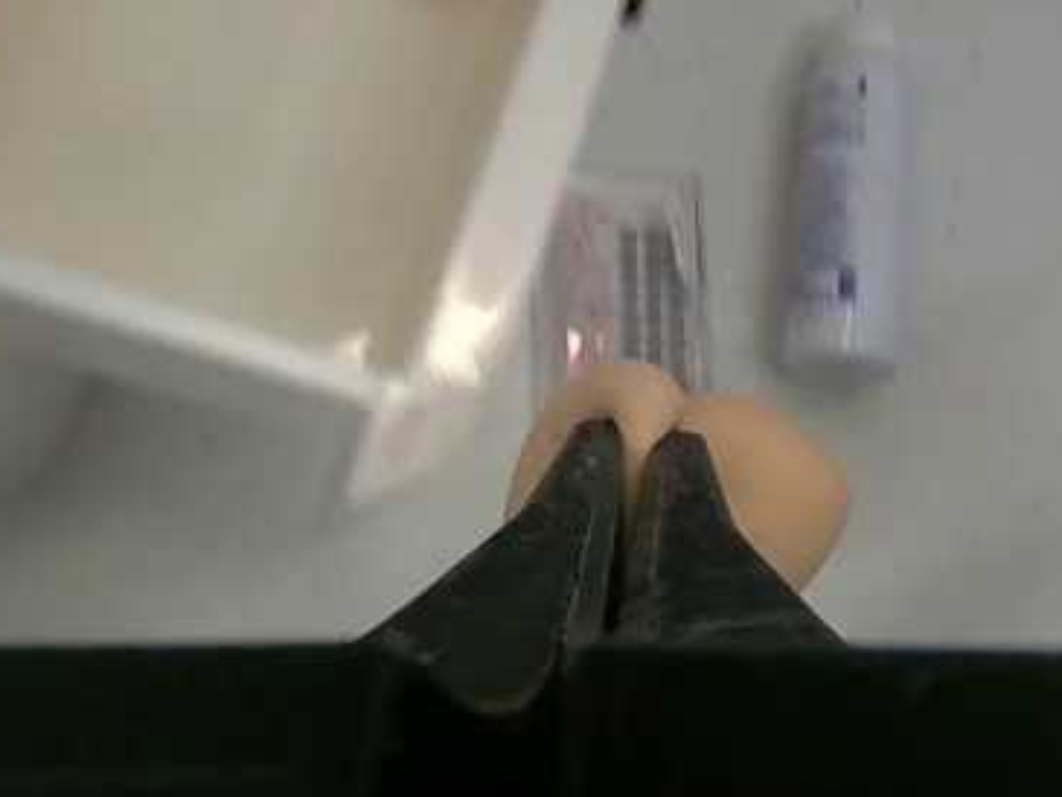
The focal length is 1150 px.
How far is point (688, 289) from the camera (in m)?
0.46
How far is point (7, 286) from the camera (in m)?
0.18
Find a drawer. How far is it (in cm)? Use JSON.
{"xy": [167, 129], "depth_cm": 24.5}
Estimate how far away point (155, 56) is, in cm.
24.9
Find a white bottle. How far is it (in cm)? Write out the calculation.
Pixel: (853, 143)
Endpoints: (797, 196), (904, 204)
Span in pixels = sqrt((904 - 797)**2 + (204 - 196)**2) = 107 px
Real span ~ 4.4 cm
Distance from the camera = focal length * real span / span in pixels = 1150 * 4.4 / 107 = 47.3 cm
